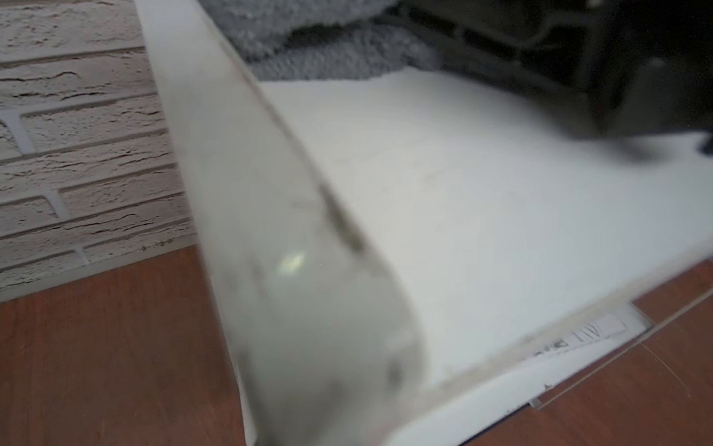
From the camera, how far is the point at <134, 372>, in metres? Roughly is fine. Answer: 0.35 metres
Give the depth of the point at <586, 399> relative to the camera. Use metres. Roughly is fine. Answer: 0.43 metres
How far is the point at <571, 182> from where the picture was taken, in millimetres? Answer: 82 millimetres
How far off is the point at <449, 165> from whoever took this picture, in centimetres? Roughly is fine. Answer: 8 centimetres
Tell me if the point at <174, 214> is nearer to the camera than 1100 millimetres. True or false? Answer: true
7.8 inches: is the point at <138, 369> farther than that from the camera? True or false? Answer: true
